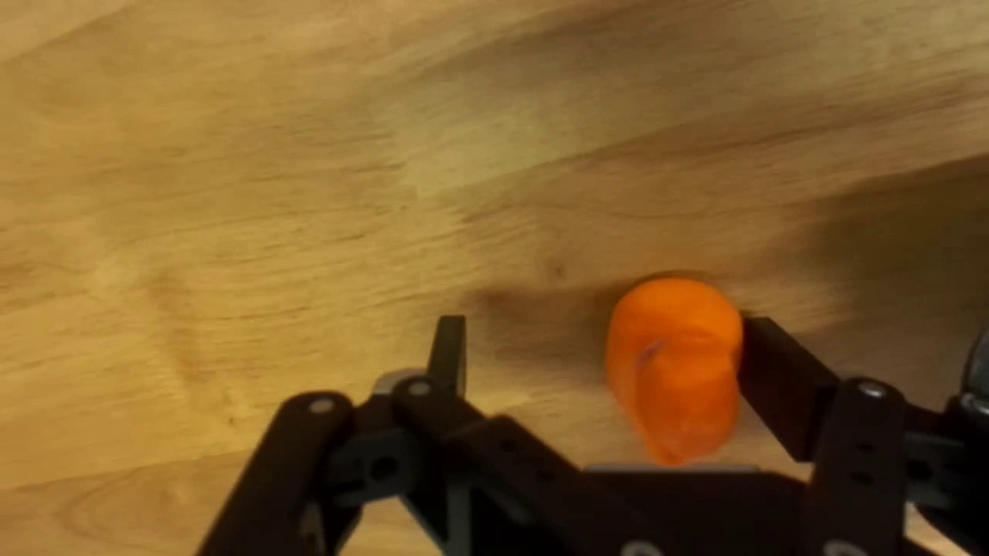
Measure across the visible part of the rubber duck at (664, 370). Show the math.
Real span ≈ 3.5 cm
Endpoints: (604, 366), (738, 375)
Span in the image = √((738 − 604)² + (375 − 366)²) = 134 px
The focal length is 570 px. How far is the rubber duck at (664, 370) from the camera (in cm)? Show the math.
Depth = focal length × real span / span in the image = 570 × 3.5 / 134 = 14.9 cm
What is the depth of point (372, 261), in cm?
17.9
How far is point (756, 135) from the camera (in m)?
0.14
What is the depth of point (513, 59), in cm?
14.9
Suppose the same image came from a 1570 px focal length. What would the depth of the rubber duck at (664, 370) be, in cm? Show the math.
Depth = focal length × real span / span in the image = 1570 × 3.5 / 134 = 41.0 cm
